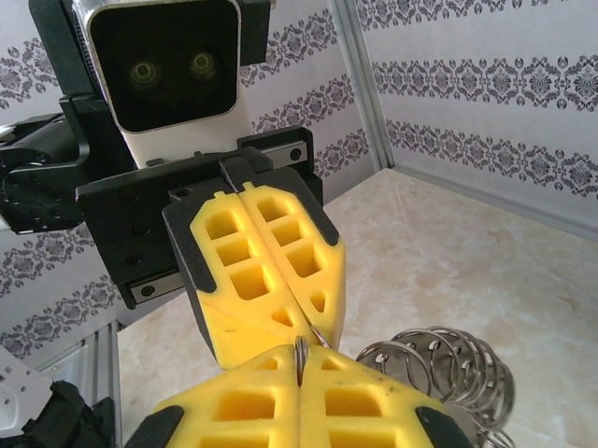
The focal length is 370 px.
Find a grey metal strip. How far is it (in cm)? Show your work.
Location: (351, 28)
Opposite edges: (352, 86), (374, 80)
Size in pixels = sqrt((374 - 352)**2 + (86 - 80)**2) = 23 px
Physical size ~ 4.9 cm
Distance = focal length * physical size / size in pixels = 370 * 4.9 / 23 = 78.8 cm
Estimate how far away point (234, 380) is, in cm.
7.4
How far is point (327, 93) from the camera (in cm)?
81.6
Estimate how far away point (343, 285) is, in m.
0.12
